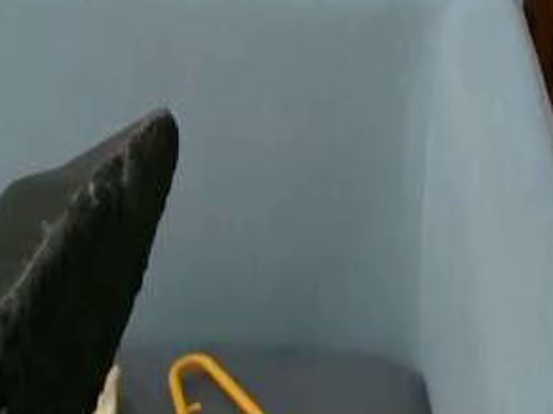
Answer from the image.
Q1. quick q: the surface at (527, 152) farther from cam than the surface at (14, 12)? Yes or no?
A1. no

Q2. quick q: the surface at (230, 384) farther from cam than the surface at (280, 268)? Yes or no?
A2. no

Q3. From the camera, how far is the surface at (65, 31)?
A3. The camera is 700 mm from the surface at (65, 31).

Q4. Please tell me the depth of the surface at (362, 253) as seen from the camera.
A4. Somewhere near 743 mm.

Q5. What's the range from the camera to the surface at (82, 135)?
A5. About 731 mm from the camera.

